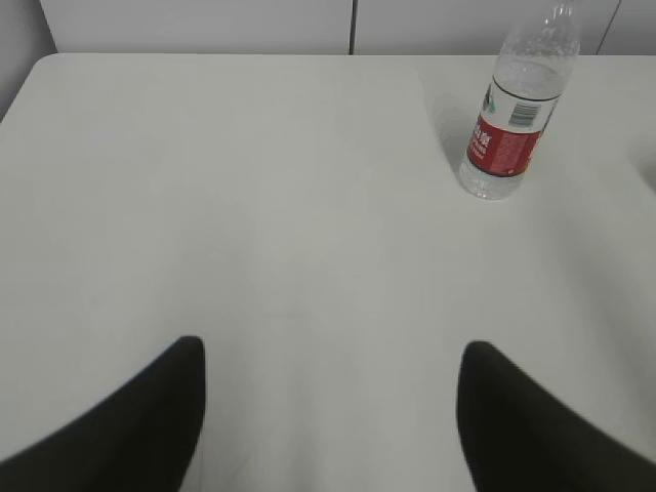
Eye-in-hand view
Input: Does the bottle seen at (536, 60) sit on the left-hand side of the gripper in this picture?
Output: No.
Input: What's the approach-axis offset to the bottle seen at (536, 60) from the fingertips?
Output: Around 338 millimetres.
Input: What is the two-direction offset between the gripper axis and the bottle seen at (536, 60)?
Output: Right by 165 millimetres; up by 55 millimetres.
